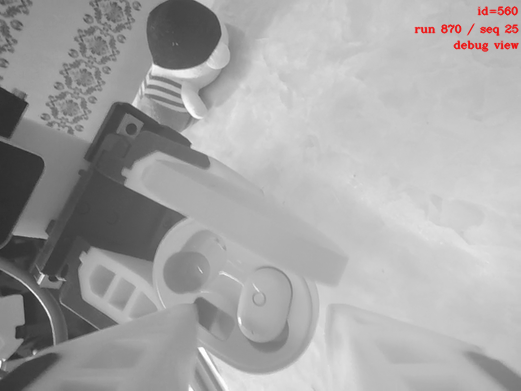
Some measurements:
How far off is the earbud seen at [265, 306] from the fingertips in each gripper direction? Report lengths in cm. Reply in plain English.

The move is 0.1 cm right, 0.5 cm up and 0.1 cm forward.

